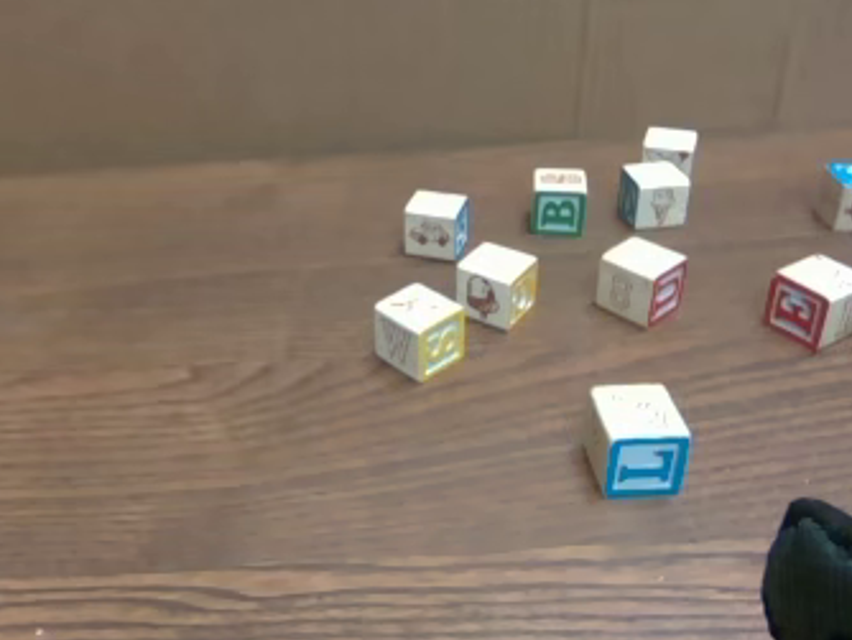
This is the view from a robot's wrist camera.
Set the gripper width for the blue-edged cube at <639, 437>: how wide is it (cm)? 3.4 centimeters.
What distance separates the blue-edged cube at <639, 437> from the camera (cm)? 30.4 centimeters.
